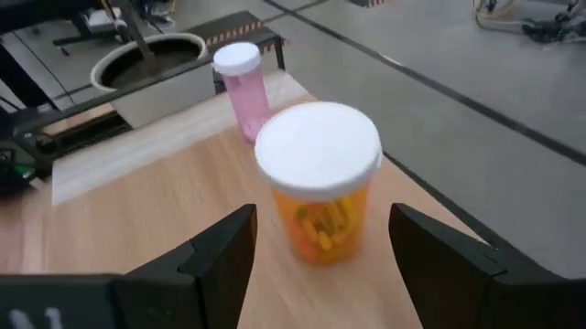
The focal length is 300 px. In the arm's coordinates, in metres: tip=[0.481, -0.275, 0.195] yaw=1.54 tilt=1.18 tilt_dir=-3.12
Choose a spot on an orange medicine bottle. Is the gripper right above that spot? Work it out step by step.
Orange medicine bottle: pixel (319, 178)
Spot straight below the gripper: (324, 216)
Gap right in the image ≈ -0.001 m
Gap up in the image ≈ -0.004 m
Image right, in the arm's axes = (cos(yaw), sin(yaw)) = (cos(1.54), sin(1.54)) = (0.031, 1.000)
Image up, in the arm's axes = (-sin(yaw), cos(yaw)) = (-1.000, 0.031)
Move = gap right · image right + gap up · image up = -0.001 · (0.031, 1.000) + (-0.004) · (-1.000, 0.031) = (0.004, -0.001) m
Target = tip + move = (0.481, -0.275) + (0.004, -0.001) = (0.485, -0.276) m
Length of the move = √(0.004² + (-0.001)²) = 0.004 m
Lined up (within 0.02 m)? 0.004 < 0.02, so yes
